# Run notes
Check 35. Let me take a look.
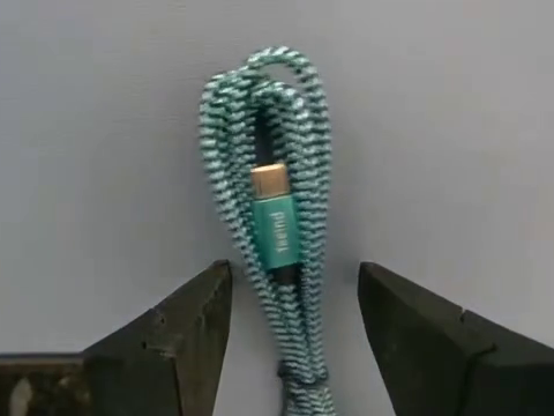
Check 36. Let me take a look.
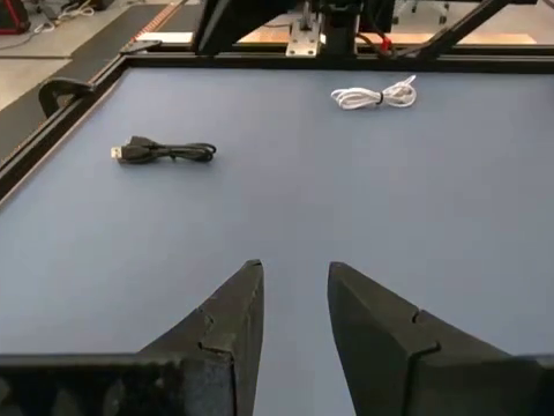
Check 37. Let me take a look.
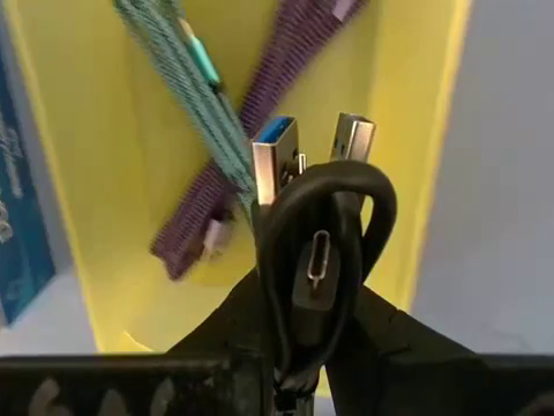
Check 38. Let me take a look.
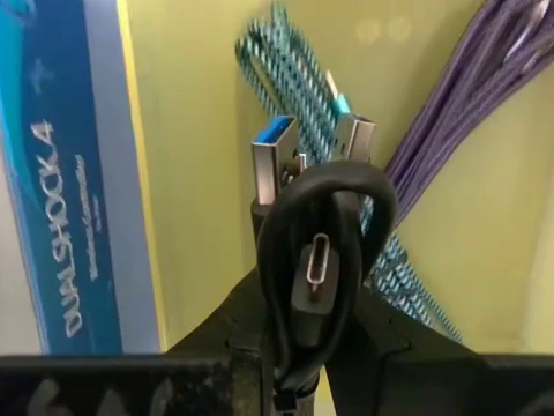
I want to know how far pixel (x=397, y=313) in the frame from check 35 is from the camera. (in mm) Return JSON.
{"estimate_mm": 83}
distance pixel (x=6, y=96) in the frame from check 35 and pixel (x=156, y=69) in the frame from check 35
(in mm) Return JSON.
{"estimate_mm": 44}
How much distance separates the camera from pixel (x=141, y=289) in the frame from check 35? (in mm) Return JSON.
{"estimate_mm": 124}
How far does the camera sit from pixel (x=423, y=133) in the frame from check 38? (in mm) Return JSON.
{"estimate_mm": 133}
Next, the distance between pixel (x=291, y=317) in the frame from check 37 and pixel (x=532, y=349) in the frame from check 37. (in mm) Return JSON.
{"estimate_mm": 255}
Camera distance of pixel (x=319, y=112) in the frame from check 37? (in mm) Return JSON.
{"estimate_mm": 190}
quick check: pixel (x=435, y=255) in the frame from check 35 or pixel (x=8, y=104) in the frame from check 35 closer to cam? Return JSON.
{"estimate": "pixel (x=8, y=104) in the frame from check 35"}
